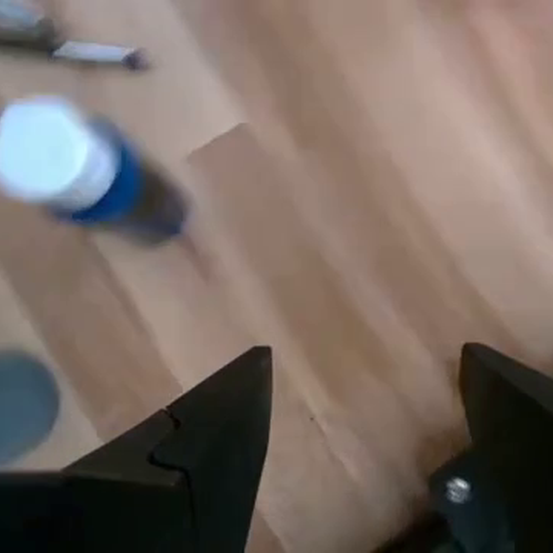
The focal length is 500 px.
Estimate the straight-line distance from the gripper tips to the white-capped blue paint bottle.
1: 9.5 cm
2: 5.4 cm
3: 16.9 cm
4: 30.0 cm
1

